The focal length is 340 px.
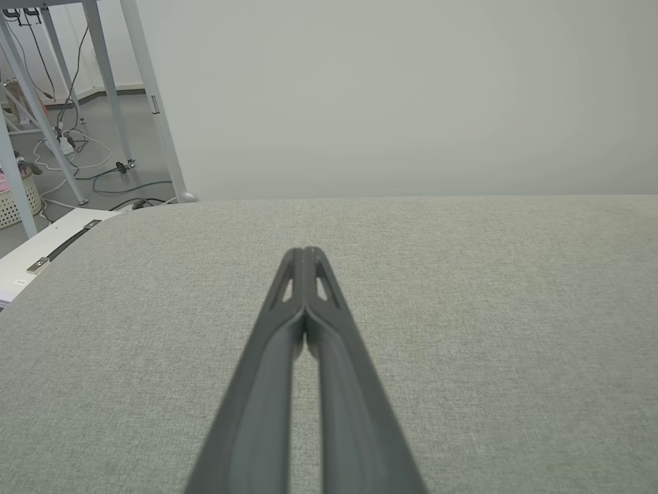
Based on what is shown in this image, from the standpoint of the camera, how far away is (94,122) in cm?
206.4

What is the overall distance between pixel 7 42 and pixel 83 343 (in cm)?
125.4

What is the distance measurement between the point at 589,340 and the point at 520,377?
7.0 centimetres

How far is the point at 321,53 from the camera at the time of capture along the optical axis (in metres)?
0.548

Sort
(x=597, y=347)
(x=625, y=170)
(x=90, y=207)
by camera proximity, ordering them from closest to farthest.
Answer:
1. (x=597, y=347)
2. (x=625, y=170)
3. (x=90, y=207)

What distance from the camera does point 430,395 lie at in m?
0.238

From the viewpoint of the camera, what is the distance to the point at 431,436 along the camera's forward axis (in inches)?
8.61

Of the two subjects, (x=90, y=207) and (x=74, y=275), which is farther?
(x=90, y=207)

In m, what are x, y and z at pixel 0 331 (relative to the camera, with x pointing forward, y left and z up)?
(0.290, 0.325, -0.085)

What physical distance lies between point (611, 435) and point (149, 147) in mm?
1969

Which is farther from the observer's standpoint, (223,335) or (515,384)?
(223,335)

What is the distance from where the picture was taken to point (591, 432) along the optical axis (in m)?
0.220

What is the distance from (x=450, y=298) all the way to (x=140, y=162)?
166.3 centimetres

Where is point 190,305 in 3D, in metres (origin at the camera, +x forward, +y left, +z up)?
(0.301, 0.129, -0.055)

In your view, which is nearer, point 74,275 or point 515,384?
point 515,384

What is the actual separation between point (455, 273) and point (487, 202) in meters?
0.184

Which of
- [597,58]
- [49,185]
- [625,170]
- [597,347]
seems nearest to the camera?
[597,347]

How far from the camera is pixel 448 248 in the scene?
0.363 meters

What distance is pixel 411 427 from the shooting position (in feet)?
0.729

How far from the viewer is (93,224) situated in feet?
2.562

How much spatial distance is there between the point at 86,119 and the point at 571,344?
2828mm

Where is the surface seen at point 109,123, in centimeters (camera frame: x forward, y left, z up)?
(202.1, 145.3, 82.5)

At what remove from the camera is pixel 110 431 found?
0.702 feet
